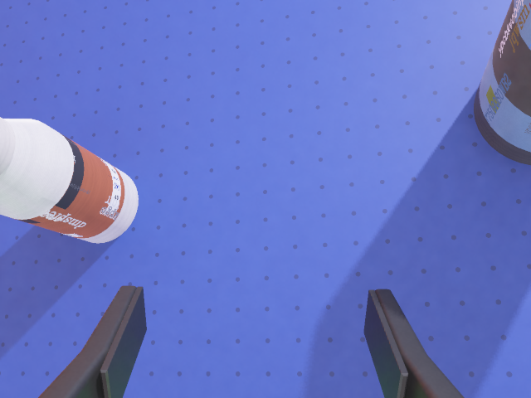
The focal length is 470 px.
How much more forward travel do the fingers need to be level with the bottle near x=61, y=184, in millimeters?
63 mm

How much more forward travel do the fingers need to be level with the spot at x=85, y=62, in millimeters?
184 mm

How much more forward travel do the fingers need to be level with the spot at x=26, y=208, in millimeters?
54 mm

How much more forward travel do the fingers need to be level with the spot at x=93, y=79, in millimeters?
174 mm

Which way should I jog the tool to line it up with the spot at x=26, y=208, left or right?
Left

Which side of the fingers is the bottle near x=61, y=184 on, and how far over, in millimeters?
Left 84 mm

